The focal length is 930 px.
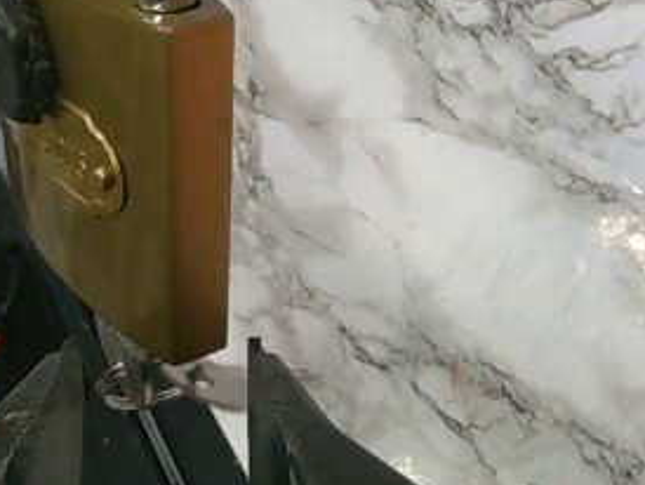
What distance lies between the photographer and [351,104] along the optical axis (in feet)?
1.369

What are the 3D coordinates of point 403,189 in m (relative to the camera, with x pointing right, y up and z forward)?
(0.032, 0.021, 0.383)

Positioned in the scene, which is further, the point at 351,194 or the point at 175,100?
the point at 351,194

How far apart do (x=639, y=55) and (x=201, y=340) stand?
28.2cm

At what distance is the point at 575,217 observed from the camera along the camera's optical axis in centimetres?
33.9

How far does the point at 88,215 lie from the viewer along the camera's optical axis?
11.4 centimetres

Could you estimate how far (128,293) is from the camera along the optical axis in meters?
0.114

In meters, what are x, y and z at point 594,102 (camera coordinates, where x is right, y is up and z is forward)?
(0.098, 0.051, 0.354)

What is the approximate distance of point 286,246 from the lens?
40.4 cm

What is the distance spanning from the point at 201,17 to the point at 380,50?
0.334 metres

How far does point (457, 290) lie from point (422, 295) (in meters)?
0.014

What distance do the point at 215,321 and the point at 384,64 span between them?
31.8 cm

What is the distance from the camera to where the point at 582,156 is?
34.7cm

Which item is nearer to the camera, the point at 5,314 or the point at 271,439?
the point at 271,439

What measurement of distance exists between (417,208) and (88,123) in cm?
27.7

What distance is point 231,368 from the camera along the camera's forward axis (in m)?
0.392

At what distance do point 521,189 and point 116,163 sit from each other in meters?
0.268

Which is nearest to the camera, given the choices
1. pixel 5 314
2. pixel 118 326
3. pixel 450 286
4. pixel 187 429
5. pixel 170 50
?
pixel 170 50

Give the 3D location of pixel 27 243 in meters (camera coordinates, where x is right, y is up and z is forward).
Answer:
(-0.163, -0.001, 0.496)

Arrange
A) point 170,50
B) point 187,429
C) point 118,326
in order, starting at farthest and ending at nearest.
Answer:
1. point 187,429
2. point 118,326
3. point 170,50

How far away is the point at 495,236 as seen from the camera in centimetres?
35.2

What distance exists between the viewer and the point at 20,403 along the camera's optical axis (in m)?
0.116

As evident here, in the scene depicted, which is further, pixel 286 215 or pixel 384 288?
pixel 286 215
